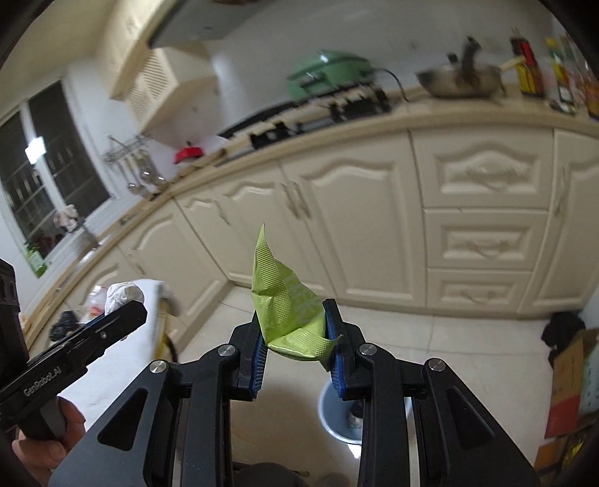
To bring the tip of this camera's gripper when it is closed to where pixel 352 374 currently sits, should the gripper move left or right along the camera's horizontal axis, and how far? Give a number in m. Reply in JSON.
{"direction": "right", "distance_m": 0.019}

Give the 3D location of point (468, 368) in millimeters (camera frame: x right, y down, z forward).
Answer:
(638, 448, 569)

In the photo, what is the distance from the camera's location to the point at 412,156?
47.6 cm

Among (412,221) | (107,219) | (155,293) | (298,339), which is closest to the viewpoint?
(298,339)

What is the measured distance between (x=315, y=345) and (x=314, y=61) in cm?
73.0

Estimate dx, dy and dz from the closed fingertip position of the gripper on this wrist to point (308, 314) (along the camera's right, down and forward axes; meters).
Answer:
(0.006, -0.006, -0.030)

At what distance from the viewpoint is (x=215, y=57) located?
1.014m

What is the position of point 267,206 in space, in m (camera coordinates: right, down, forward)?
(-0.096, -0.144, 0.851)

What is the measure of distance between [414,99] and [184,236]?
51.68 inches

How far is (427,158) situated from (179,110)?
5.794 ft

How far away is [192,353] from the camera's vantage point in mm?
1148

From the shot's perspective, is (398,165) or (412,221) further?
(412,221)

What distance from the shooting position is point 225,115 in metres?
1.308

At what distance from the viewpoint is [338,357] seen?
76mm

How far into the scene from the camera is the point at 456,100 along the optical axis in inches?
17.16

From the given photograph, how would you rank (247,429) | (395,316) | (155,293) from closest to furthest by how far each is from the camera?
(155,293) → (247,429) → (395,316)

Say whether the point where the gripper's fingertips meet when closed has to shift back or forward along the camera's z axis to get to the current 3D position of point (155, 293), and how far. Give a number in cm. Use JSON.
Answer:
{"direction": "forward", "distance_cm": 22.7}

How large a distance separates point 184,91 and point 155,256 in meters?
1.022

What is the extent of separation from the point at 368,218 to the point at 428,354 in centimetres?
57.5

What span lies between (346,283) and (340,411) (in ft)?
1.680

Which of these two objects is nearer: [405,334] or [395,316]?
[405,334]

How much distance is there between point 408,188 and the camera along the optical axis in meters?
0.539

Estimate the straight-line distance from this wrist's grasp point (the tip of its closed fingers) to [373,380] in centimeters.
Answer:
7.3

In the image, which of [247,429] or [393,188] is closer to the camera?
[393,188]

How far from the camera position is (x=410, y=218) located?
1.948 ft

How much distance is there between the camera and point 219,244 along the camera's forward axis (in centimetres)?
122.9

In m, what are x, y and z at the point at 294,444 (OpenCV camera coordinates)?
(0.003, 0.726, 0.612)
